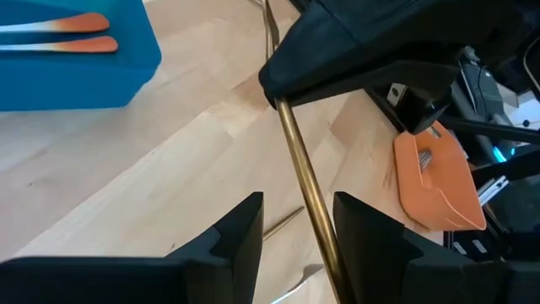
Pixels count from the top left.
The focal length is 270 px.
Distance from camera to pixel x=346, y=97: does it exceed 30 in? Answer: No
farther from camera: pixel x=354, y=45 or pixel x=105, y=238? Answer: pixel x=105, y=238
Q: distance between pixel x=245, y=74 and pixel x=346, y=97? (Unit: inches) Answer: 9.0
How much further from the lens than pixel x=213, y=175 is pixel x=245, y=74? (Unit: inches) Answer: 3.6
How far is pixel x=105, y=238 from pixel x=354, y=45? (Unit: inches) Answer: 8.4
